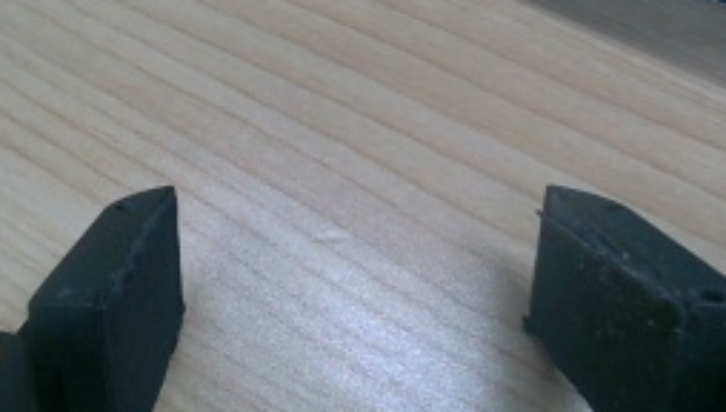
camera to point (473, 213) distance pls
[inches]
4.7
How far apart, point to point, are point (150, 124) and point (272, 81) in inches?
1.1
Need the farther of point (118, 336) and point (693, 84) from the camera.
point (693, 84)
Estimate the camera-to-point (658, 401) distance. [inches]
2.8
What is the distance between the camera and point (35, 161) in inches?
4.7
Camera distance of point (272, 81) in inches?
5.2
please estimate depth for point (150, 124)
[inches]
4.9
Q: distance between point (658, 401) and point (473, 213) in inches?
2.2
